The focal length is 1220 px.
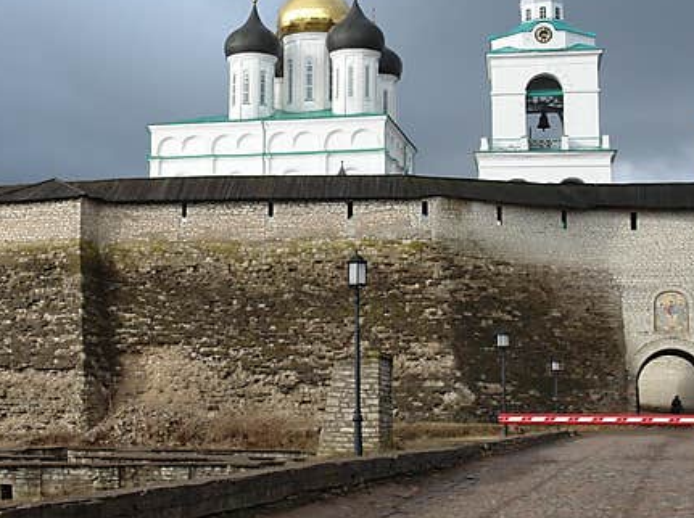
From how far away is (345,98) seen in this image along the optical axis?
162 feet

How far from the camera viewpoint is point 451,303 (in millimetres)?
29531

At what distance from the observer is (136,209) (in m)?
30.6

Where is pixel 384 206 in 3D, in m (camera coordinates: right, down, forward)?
(0.89, -1.29, 30.43)

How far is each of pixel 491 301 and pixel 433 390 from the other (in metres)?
3.02

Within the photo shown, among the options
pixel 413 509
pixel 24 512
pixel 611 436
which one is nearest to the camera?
pixel 24 512

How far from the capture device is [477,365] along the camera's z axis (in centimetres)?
2918

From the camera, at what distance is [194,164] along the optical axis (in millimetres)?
50266

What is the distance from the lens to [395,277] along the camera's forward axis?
2980cm

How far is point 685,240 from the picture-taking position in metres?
32.2

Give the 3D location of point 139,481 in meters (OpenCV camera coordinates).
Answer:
(-2.64, 2.84, 15.31)

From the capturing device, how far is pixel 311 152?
49159 mm

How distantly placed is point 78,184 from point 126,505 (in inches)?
960

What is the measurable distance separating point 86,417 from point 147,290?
12.7ft

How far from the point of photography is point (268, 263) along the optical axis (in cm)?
3001

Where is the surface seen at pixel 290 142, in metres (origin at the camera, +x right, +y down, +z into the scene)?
(-2.31, -4.77, 49.95)

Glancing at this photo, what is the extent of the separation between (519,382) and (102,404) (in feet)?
32.7

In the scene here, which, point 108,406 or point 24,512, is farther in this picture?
point 108,406

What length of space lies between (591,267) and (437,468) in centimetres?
1694

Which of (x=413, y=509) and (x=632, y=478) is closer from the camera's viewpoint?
(x=413, y=509)

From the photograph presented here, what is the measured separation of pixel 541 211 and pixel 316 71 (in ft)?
72.4

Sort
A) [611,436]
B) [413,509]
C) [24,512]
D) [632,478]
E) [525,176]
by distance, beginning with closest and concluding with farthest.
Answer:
[24,512], [413,509], [632,478], [611,436], [525,176]

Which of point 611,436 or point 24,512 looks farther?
point 611,436
